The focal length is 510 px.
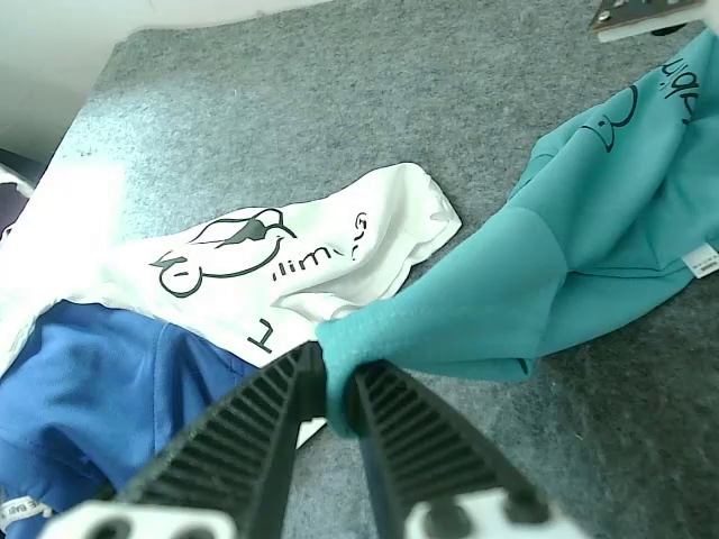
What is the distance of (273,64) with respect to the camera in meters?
0.472

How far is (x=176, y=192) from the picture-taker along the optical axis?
42.4 cm

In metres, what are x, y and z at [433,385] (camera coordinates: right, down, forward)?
(0.041, 0.063, 0.277)

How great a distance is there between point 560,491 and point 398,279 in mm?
141

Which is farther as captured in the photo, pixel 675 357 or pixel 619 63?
pixel 619 63

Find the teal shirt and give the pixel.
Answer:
(562,258)

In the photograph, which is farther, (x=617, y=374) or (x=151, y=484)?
(x=617, y=374)

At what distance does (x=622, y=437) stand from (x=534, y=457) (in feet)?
0.136

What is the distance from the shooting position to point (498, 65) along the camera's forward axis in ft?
1.253

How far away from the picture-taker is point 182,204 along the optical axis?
1.358 feet

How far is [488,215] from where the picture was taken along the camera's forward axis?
0.321m

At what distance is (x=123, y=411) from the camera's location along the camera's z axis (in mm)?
264

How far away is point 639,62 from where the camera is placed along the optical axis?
343 millimetres

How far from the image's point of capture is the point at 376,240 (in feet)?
1.016

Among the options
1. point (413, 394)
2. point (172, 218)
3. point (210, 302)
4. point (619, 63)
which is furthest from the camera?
point (172, 218)

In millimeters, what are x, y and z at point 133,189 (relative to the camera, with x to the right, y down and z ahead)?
(-195, -71, 444)

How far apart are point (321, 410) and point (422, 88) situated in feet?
1.084

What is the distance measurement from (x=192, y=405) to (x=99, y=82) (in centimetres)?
43.8
